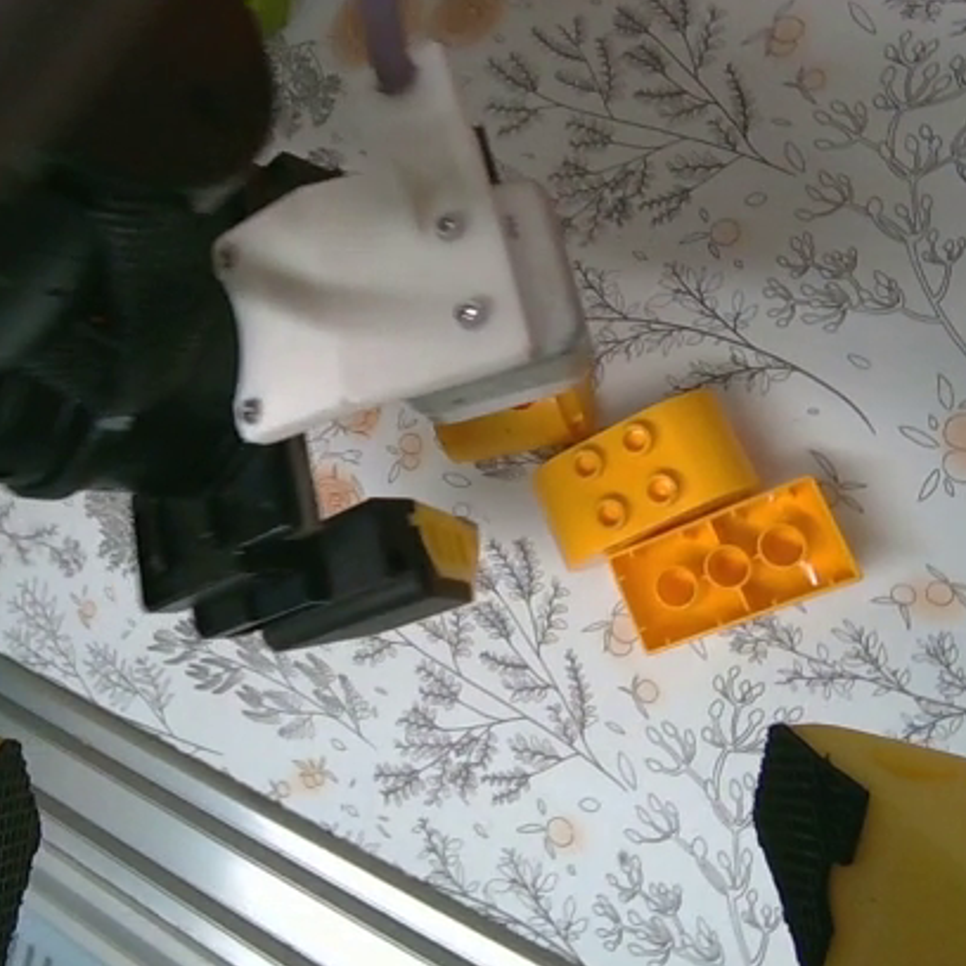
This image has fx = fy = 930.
After a horizontal flip of this photo, the gripper would be on which side of the rounded four-stud brick at pixel (649, 474): left or right?
Right.
Suppose the rounded four-stud brick at pixel (649, 474) gets bumped leftward in the photo. Does that move it toward the centre?
Yes.
From the camera's view, to which side is the gripper displaced from the upturned brick at pixel (732, 559), left or right?
Left.
